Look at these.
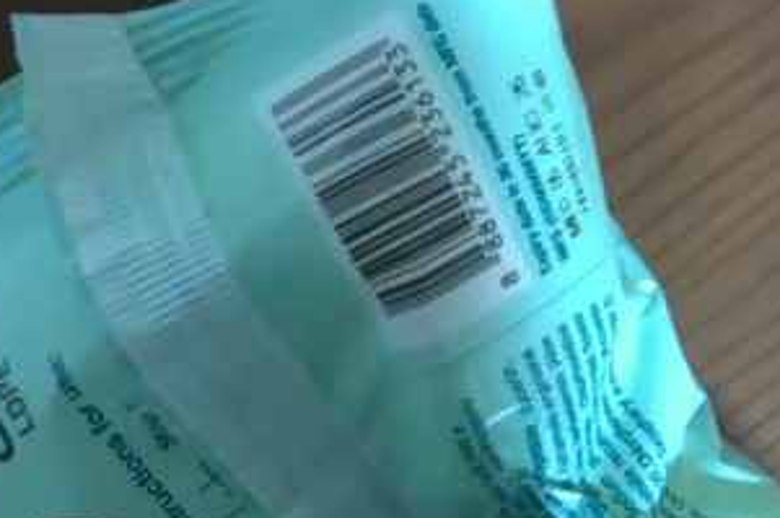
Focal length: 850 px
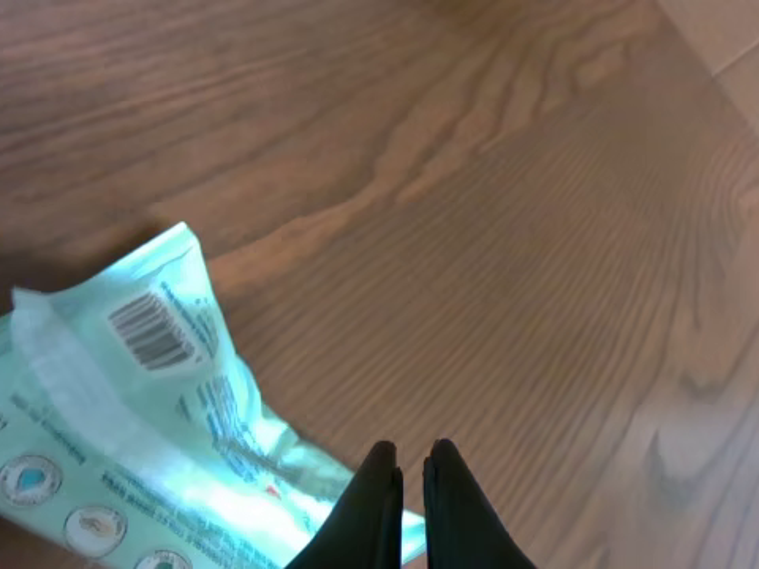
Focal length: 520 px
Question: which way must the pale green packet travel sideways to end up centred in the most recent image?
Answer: right

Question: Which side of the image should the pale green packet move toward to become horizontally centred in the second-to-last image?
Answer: right

